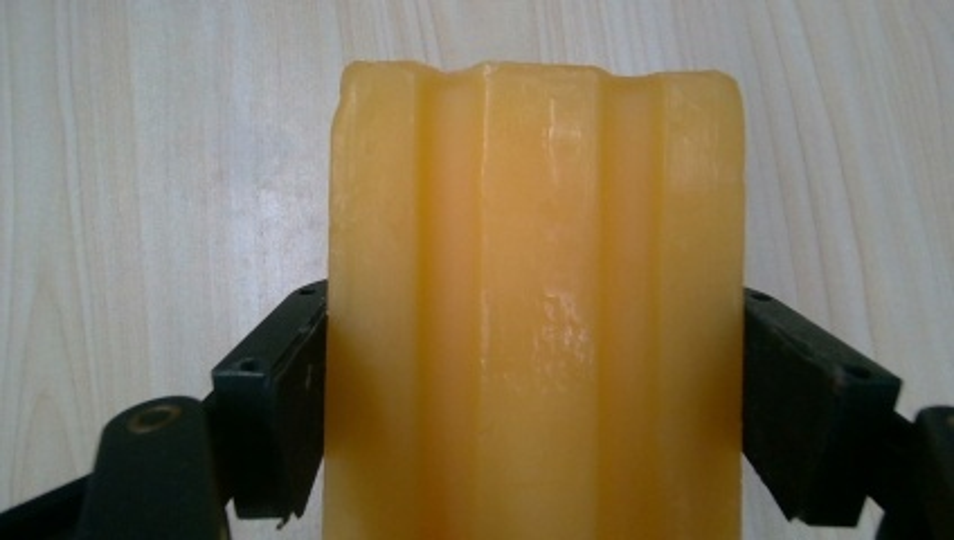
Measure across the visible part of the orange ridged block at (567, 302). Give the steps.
True size ≈ 6.6 cm
Edges: (329, 300), (741, 305)
Size in pixels = √((741 - 329)² + (305 - 300)²) = 412 px
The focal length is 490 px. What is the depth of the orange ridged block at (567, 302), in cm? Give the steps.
Depth = focal length · true size / size in pixels = 490 · 6.6 / 412 = 7.8 cm
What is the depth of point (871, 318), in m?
0.18
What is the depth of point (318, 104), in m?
0.19
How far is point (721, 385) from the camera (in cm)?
7.7
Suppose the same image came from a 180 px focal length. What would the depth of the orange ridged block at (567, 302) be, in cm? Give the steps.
Depth = focal length · true size / size in pixels = 180 · 6.6 / 412 = 2.9 cm
